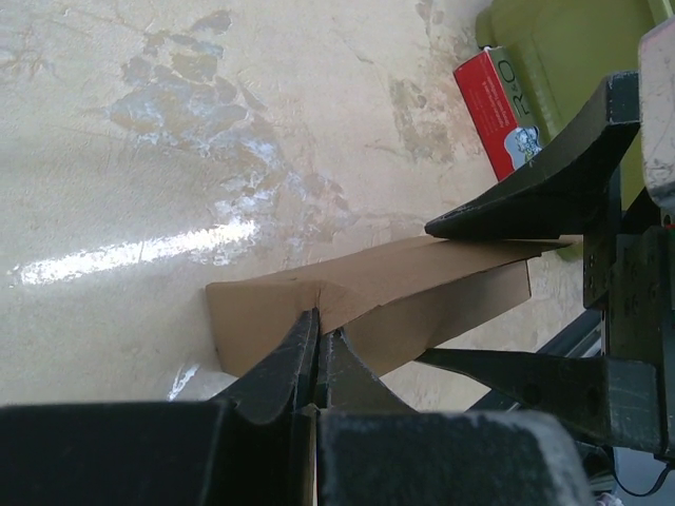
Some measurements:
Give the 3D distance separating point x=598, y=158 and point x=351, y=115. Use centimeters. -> 21.8 centimeters
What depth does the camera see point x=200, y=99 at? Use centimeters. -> It's roughly 25.2 centimeters from the lens.
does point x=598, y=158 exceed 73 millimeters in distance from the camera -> yes
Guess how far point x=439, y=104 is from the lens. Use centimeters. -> Depth: 40.5 centimeters.
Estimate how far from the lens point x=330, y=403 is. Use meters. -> Looks like 0.075 meters.
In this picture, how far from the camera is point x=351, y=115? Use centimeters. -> It's 32.9 centimeters away.
